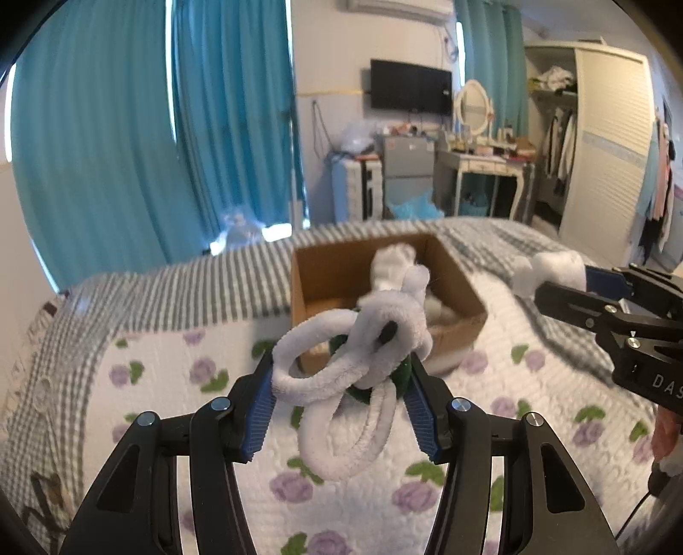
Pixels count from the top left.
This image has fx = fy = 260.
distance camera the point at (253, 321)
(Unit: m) 0.409 metres
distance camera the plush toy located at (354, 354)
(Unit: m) 0.100 metres
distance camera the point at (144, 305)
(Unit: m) 0.443 metres
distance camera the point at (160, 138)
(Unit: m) 1.224 metres
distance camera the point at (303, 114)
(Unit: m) 1.661 metres
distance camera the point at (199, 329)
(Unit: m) 0.396 metres
